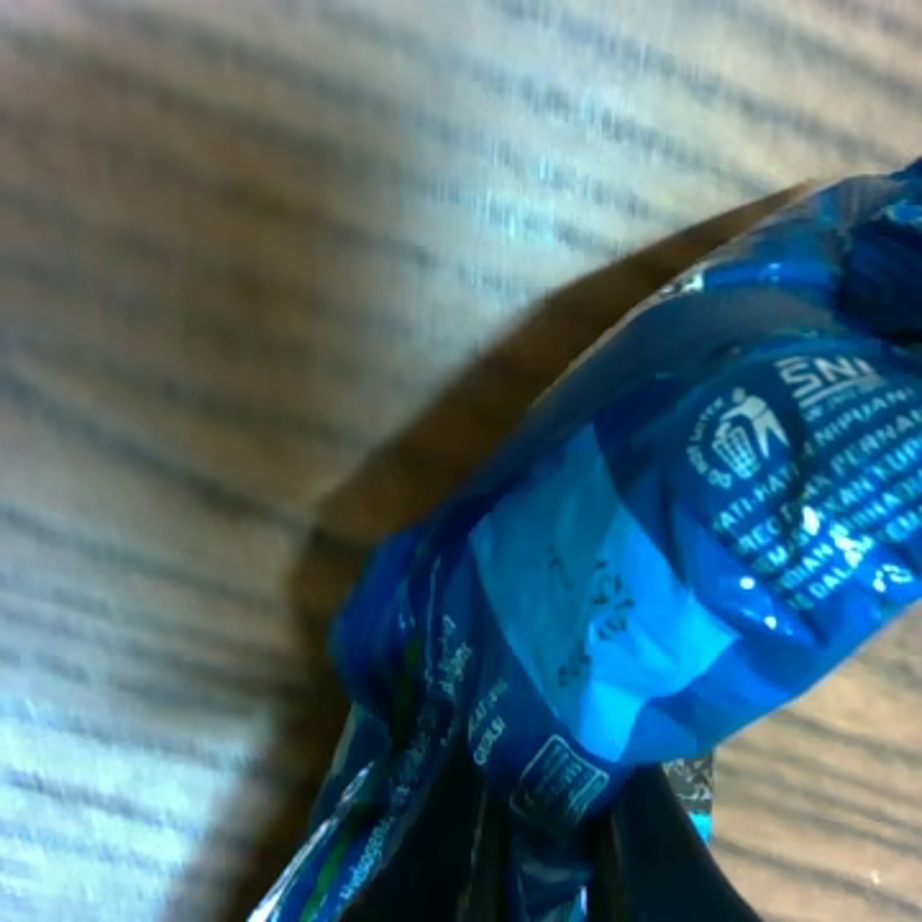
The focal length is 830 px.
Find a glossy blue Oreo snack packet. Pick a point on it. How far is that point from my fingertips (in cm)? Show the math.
Where the fingertips would meet: at (544, 762), depth ≈ 9.5 cm
Glossy blue Oreo snack packet: at (767, 469), depth ≈ 6.7 cm
Forward = object depth − fingertip depth = 6.7 − 9.5 = -2.8 cm
Right of the fingertips ≈ 1.8 cm
Down from the fingertips ≈ -3.4 cm
Distance = √(forward² + right² + down²) = √((-2.8)² + 1.8² + (-3.4)²) = 4.8 cm
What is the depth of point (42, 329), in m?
0.086
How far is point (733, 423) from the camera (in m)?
0.069
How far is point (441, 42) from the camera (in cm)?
9.0
